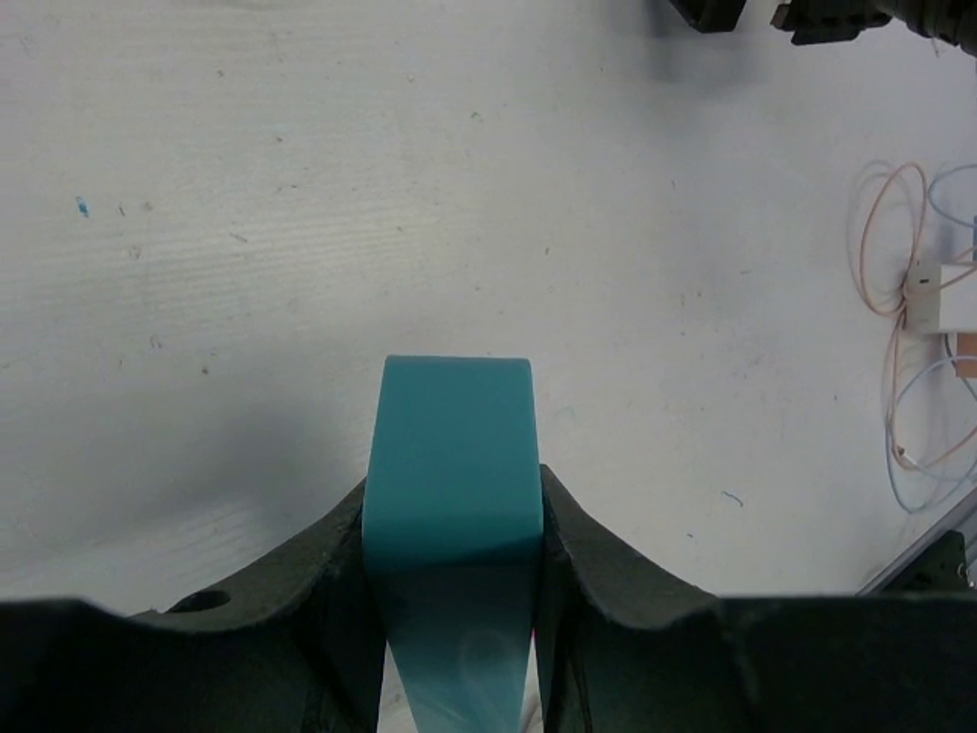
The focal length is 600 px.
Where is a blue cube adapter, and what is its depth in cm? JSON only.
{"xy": [452, 503], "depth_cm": 10.1}
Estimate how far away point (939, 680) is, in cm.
3.1
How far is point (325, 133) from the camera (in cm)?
23.1
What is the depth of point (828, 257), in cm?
43.0
